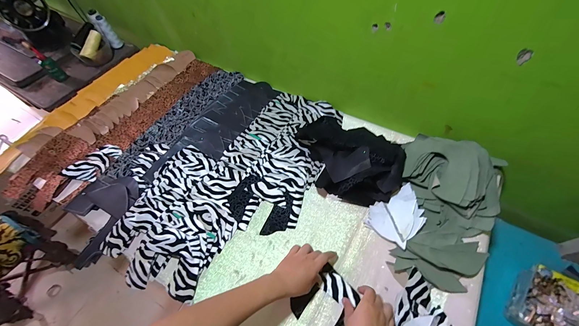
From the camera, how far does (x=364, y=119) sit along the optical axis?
713 millimetres

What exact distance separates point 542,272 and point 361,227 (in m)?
0.415

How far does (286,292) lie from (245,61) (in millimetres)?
701

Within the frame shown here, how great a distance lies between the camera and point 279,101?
0.765m

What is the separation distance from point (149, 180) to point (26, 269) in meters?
1.155

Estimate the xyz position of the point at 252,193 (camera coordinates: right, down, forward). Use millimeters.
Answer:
(-91, 74, 598)

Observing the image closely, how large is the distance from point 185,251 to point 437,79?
2.255 feet

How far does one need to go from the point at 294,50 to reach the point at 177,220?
1.786 ft

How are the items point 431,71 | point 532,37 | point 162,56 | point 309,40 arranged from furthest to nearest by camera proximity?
point 162,56, point 309,40, point 431,71, point 532,37

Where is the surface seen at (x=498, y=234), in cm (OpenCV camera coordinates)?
(54.7, 18.8, 64.3)

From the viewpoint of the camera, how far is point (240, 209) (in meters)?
0.581

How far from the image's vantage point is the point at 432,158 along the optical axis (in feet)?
1.895

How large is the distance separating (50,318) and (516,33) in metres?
2.007

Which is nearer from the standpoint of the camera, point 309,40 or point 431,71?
point 431,71

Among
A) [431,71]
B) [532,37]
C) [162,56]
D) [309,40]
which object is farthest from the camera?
[162,56]

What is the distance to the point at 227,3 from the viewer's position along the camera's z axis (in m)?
0.686

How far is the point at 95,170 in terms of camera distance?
0.673m

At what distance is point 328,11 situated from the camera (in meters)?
0.611

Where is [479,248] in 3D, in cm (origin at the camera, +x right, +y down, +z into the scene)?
(38.7, 17.4, 50.0)

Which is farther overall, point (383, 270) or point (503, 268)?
point (503, 268)

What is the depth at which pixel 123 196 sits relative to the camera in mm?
599

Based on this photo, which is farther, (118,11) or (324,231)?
(118,11)

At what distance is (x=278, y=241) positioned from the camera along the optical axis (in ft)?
1.797
